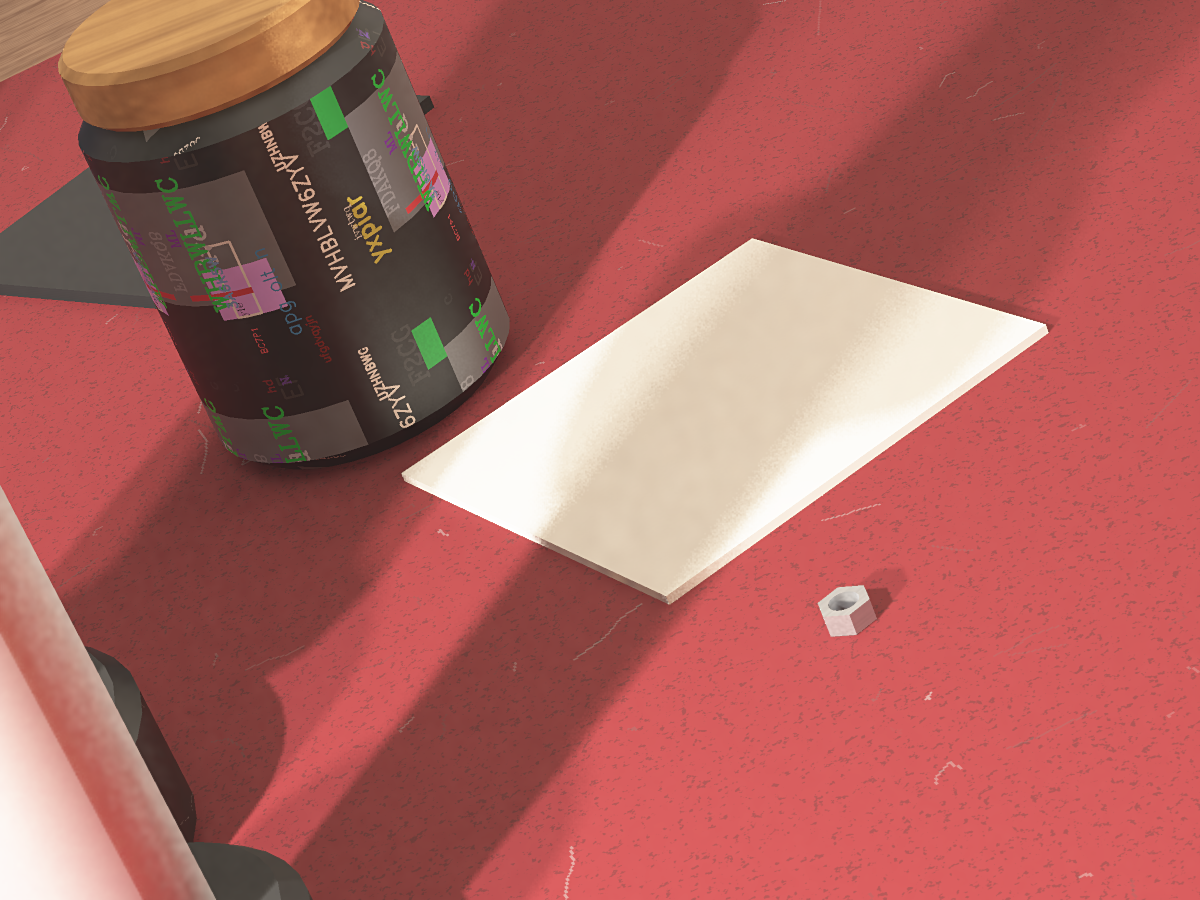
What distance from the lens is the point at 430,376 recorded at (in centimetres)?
75.5

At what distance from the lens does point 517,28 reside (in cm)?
97.2

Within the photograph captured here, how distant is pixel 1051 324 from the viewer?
70.3cm

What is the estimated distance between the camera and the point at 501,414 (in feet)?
2.472

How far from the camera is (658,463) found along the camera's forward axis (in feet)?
2.319

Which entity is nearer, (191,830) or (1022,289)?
(191,830)

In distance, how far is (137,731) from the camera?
627 millimetres

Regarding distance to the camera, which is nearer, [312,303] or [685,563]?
[685,563]

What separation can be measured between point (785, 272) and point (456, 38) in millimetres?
250

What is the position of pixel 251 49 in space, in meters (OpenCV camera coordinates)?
(-0.077, -0.089, 0.714)

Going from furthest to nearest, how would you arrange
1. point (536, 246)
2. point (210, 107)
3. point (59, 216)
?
point (59, 216) > point (536, 246) > point (210, 107)

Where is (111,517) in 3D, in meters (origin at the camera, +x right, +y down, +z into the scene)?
(-0.119, 0.016, 0.785)

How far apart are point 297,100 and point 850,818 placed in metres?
0.233

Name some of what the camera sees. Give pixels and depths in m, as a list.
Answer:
- jar (287,219): 0.728 m
- tile (719,414): 0.716 m

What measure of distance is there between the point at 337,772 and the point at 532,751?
0.044m

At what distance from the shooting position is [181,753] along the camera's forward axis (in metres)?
0.678

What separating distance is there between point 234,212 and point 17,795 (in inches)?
9.36

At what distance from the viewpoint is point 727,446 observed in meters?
0.702
